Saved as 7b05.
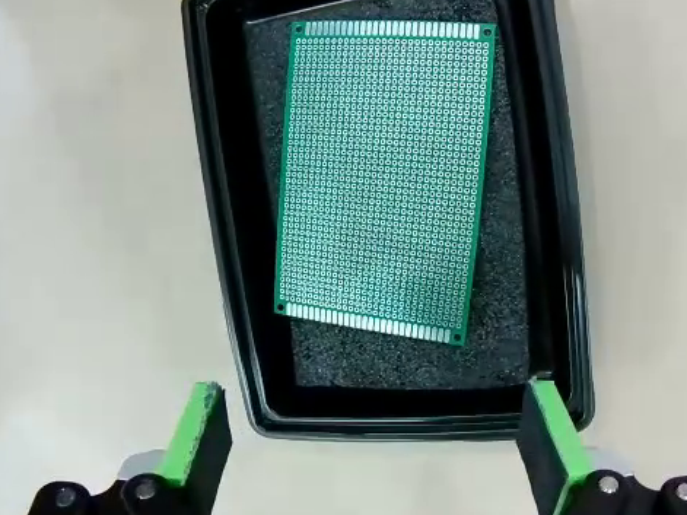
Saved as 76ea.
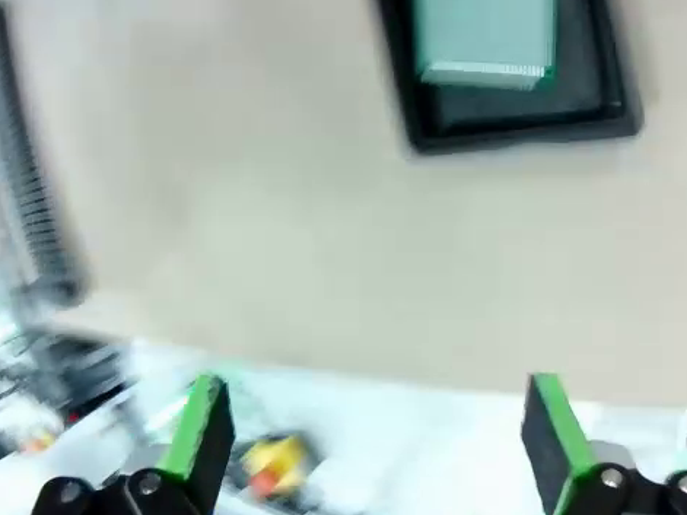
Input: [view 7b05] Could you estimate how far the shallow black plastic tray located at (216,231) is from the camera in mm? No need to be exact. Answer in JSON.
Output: {"answer_mm": 203}
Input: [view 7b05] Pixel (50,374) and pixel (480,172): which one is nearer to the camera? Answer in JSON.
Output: {"answer": "pixel (480,172)"}
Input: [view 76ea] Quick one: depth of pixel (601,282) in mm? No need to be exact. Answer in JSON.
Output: {"answer_mm": 302}
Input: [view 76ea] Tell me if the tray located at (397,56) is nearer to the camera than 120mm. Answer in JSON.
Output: {"answer": false}
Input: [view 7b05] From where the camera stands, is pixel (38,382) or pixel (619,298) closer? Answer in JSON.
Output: {"answer": "pixel (619,298)"}
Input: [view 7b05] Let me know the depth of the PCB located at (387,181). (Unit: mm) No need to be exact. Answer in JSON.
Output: {"answer_mm": 194}
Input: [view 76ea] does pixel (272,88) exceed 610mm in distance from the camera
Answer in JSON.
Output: {"answer": false}
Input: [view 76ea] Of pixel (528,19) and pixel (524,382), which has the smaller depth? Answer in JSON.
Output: {"answer": "pixel (528,19)"}
